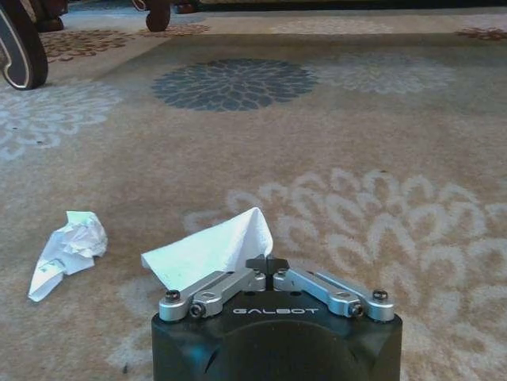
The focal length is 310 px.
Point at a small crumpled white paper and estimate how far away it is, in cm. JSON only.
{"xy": [66, 248], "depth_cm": 26.6}
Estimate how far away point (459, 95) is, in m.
0.575
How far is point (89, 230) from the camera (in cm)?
27.7
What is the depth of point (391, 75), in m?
0.684
